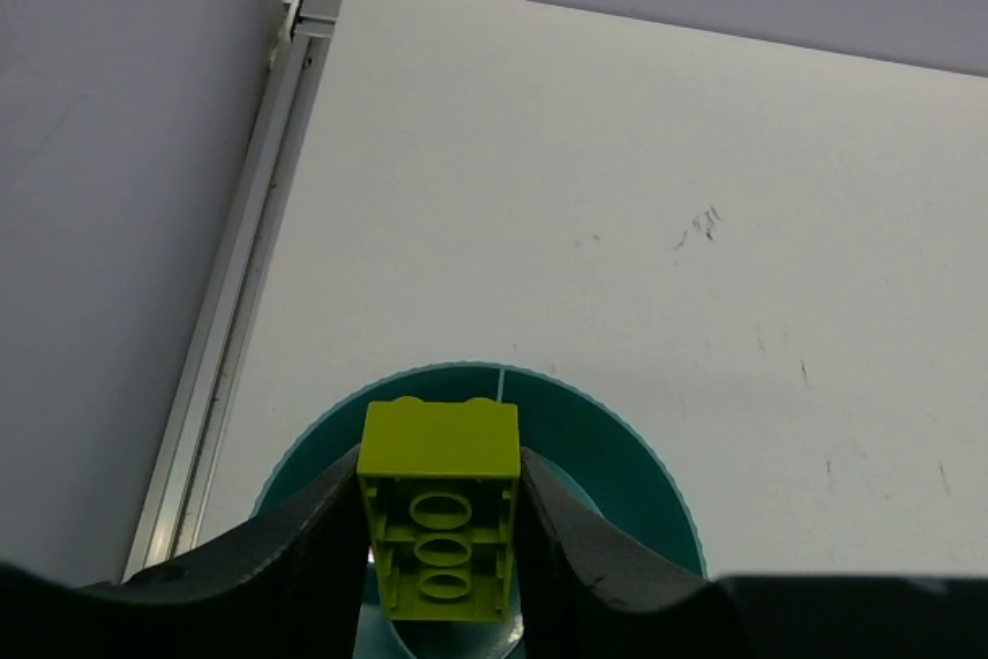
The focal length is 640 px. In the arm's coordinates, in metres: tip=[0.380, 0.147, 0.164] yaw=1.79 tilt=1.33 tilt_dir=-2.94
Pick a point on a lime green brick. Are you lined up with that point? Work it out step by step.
Lime green brick: at (438, 465)
Where the gripper would land if lowered vertically: (441, 459)
Gap right in the picture ≈ -0.001 m
Gap up in the picture ≈ -0.009 m
Picture right, in the arm's axes = (cos(yaw), sin(yaw)) = (cos(1.79), sin(1.79)) = (-0.217, 0.976)
Picture up, in the arm's axes = (-sin(yaw), cos(yaw)) = (-0.976, -0.217)
Move = gap right × picture right + gap up × picture up = -0.001 × (-0.217, 0.976) + (-0.009) × (-0.976, -0.217) = (0.009, 0.001) m
New position = tip + move = (0.380, 0.147) + (0.009, 0.001) = (0.389, 0.148) m
Distance to move = √(0.009² + 0.001²) = 0.009 m
Lined up (within 0.02 m)? 0.009 < 0.02, so yes
